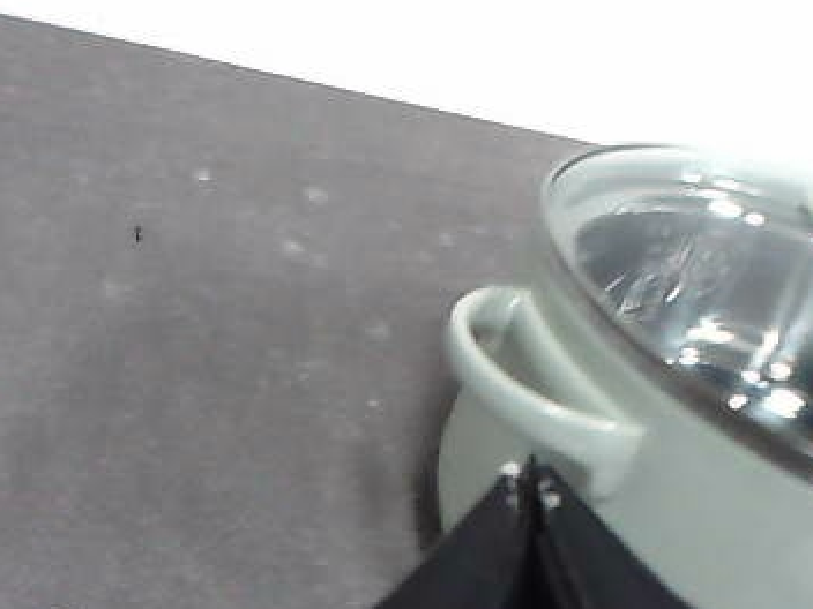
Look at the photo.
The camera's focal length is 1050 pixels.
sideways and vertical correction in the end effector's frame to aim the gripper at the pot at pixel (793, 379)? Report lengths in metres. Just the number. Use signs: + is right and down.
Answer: [0.113, 0.122]
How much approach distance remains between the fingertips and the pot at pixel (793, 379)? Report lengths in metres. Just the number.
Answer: 0.293
